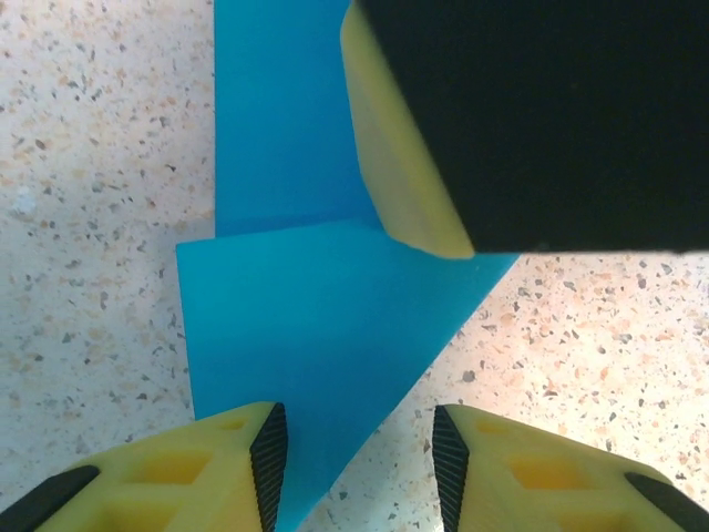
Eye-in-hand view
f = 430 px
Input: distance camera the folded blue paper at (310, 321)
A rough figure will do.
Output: Roughly 116 mm from the viewpoint.
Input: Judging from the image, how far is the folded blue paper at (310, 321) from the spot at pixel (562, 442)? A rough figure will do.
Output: I'd say 66 mm.
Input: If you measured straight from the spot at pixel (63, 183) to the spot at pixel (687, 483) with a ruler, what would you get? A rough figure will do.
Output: They're about 202 mm apart.
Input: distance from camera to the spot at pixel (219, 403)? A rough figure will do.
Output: About 111 mm from the camera.
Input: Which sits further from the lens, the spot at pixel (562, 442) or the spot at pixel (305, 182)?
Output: It would be the spot at pixel (305, 182).
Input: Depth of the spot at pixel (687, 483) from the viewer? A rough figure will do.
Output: It's 123 mm away.
